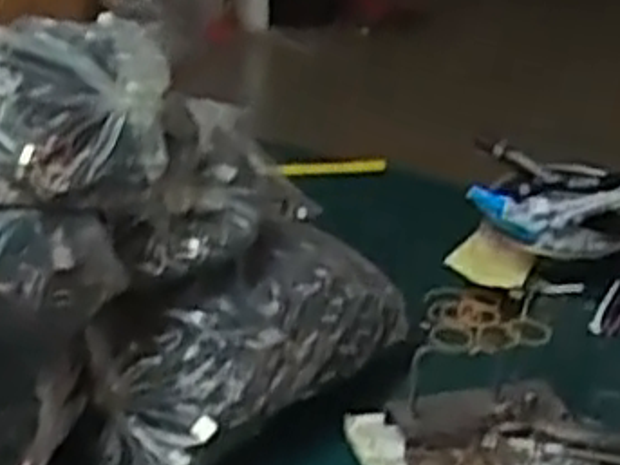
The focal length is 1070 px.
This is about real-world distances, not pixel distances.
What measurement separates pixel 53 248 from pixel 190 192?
111mm

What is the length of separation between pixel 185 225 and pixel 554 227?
0.337 meters

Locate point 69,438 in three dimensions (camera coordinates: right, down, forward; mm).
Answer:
(-150, 129, 659)

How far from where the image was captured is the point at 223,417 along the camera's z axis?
630 millimetres

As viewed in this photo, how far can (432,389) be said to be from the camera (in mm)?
733

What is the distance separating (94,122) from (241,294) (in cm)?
15.4

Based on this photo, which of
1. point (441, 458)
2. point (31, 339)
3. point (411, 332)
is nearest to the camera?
point (31, 339)

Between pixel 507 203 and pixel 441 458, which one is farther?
pixel 507 203

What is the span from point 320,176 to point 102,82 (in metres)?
0.445

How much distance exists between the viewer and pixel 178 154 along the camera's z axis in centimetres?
65.6

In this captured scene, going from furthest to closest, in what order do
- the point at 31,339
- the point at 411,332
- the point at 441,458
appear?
the point at 411,332, the point at 441,458, the point at 31,339

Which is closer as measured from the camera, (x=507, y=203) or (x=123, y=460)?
(x=123, y=460)

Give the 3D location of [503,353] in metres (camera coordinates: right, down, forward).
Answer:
(0.137, 0.086, 0.787)

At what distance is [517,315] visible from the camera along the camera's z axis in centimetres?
83.1

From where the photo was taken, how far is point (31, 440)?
62.4cm

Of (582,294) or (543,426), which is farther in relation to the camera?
(582,294)

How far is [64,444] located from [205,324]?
120 millimetres

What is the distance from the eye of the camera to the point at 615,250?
84.9 cm

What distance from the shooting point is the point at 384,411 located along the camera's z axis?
70.8cm

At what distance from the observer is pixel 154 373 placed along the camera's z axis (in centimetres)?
64.2

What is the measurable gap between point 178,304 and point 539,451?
0.784ft

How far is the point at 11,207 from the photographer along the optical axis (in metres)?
0.580

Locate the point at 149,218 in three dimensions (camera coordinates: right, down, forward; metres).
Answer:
(-0.098, -0.009, 0.646)
